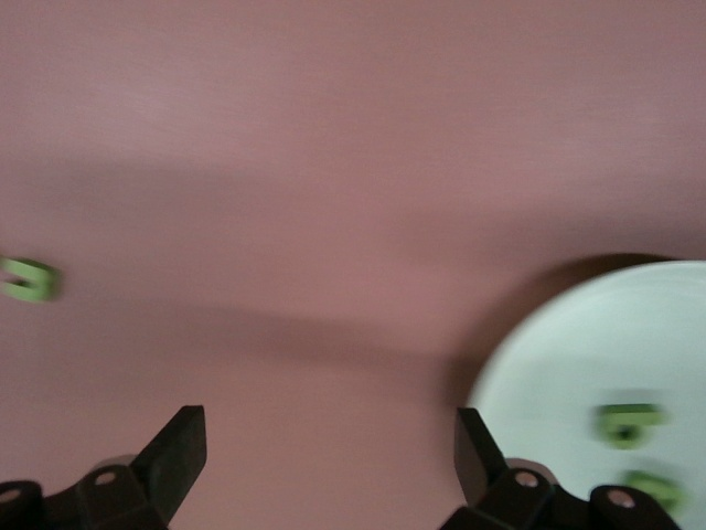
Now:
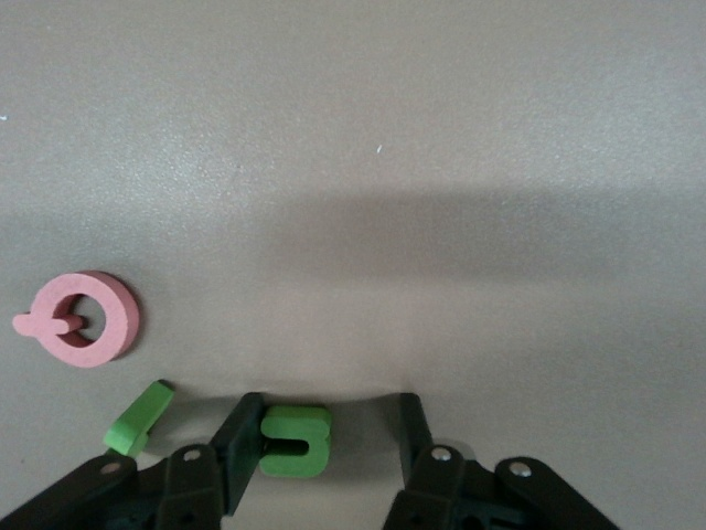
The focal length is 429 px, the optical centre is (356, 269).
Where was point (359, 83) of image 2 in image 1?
[92, 42]
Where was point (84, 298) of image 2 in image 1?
out of view
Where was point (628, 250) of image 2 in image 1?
[252, 172]
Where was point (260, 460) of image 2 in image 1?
on the gripper
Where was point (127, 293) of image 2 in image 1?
out of view
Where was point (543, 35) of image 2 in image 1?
[203, 27]
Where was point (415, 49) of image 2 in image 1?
[126, 25]
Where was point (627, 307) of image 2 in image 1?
[251, 210]
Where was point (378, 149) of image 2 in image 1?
[104, 86]
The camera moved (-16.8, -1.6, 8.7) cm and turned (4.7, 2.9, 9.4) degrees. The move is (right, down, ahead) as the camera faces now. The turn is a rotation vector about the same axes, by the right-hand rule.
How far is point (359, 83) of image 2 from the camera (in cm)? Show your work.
Match in image 1: (92, 42)
Lens distortion: small
Corrected for the turn = (92, 42) rotated by (-4.7, -2.9, -9.4) degrees = (40, 125)
Disparity in x = 40 − 359 = -319 px
Pixels from centre = 40 − 356 = -316 px
Depth = (focal length × move right − pixels from centre × move ahead) ÷ disparity = (429 × (-16.8) − (-316) × 8.7) ÷ (-319) = (-7207.2 − (-2749.2)) ÷ (-319) = -4458 ÷ (-319) = 14.0 cm
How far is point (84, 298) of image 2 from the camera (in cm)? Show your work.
Match in image 1: out of view, so can't triangulate
Depth ≈ 14.9 cm
